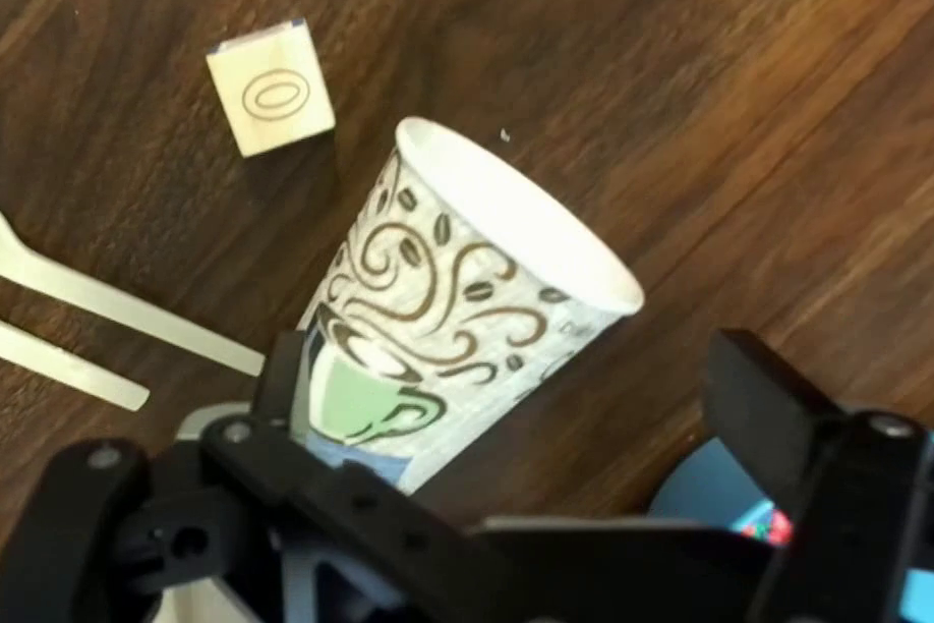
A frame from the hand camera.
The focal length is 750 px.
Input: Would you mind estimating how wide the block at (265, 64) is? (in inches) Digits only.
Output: 1.2
